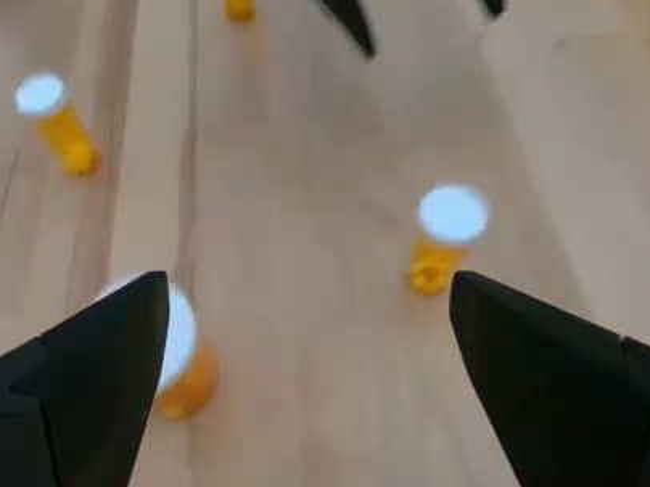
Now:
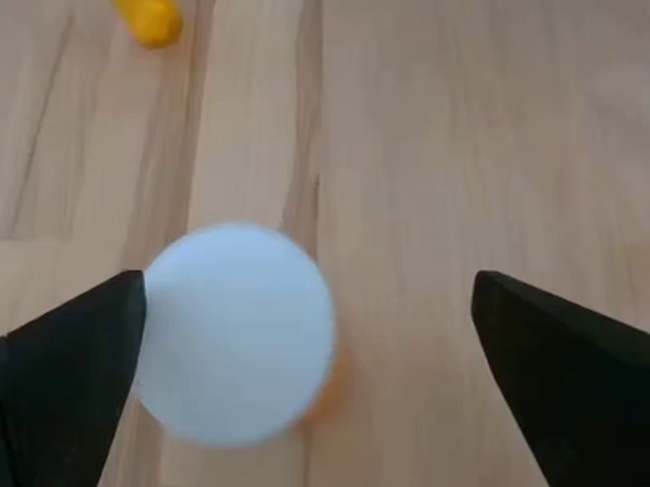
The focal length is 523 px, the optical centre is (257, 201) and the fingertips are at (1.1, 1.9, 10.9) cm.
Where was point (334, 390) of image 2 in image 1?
[208, 393]
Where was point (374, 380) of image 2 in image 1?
[233, 385]
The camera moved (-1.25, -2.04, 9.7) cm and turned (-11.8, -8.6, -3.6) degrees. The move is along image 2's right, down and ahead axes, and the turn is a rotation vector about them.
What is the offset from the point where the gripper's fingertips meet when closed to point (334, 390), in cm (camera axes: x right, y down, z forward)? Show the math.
Match in image 1: (208, 393)
Lens distortion: small
Without the rotation = (208, 393) rotated by (11.8, 8.6, 3.6) degrees = (279, 276)
Disparity in y = 276 - 390 = -114 px
Pixels from centre = 276 - 201 = 75 px
Depth = (focal length * move down - pixels from centre * move ahead) / disparity = (523 * (-2.04) - 75 * 9.7) / (-114) = (-1066.92 - 727.5) / (-114) = -1794.42 / (-114) = 15.7 cm
Right of the camera = (x - centre x) * depth / focal length = (334 - 257) * 15.7 / 523 = 2.3 cm
Down from the camera = (y - centre y) * depth / focal length = (390 - 201) * 15.7 / 523 = 5.7 cm
From the fingertips = (right, down, depth) - fingertips = (2.3, 5.7, 15.7) - (1.1, 1.9, 10.9) = (1.2, 3.8, 4.8) cm
Is that point where the fingertips would close? no
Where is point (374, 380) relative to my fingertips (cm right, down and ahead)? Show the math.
Match in image 1: (233, 385)
Lens distortion: small
Without the rotation = (233, 385) rotated by (11.8, 8.6, 3.6) degrees = (303, 272)
Disparity in y = 272 - 380 = -108 px
Pixels from centre = 272 - 201 = 71 px
Depth = (focal length * move down - pixels from centre * move ahead) / disparity = (523 * (-2.04) - 71 * 9.7) / (-108) = (-1066.92 - 688.7) / (-108) = -1755.62 / (-108) = 16.3 cm
Right of the camera = (x - centre x) * depth / focal length = (374 - 257) * 16.3 / 523 = 3.6 cm
Down from the camera = (y - centre y) * depth / focal length = (380 - 201) * 16.3 / 523 = 5.6 cm
From the fingertips = (right, down, depth) - fingertips = (3.6, 5.6, 16.3) - (1.1, 1.9, 10.9) = (2.5, 3.7, 5.4) cm
Is that point where the fingertips would close? no
